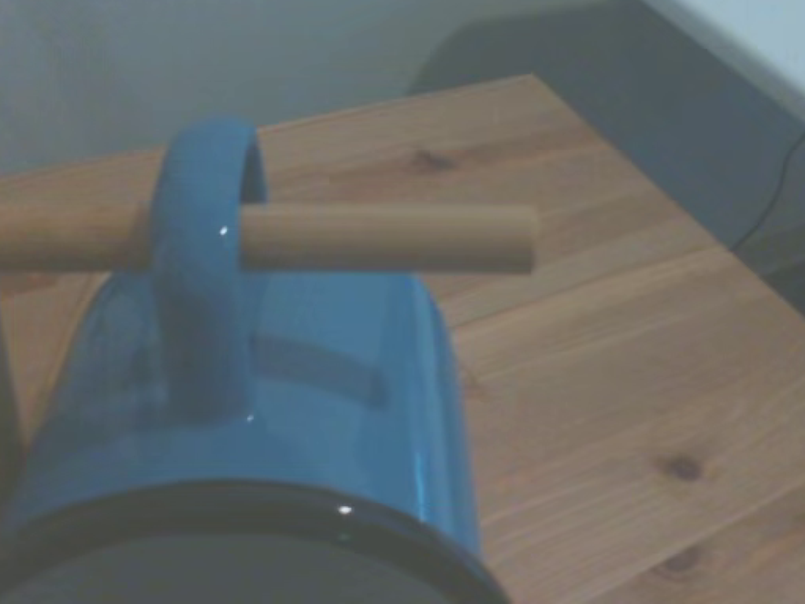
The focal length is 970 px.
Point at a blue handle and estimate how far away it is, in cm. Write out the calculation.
Pixel: (207, 300)
Edges: (151, 267), (241, 271)
Apparent span = sqrt((241 - 151)^2 + (271 - 267)^2) = 90 px
Real span: about 1.2 cm
Distance = focal length * real span / apparent span = 970 * 1.2 / 90 = 12.9 cm
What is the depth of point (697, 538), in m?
0.388
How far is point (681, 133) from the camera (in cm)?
131.5
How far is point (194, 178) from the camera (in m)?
0.134
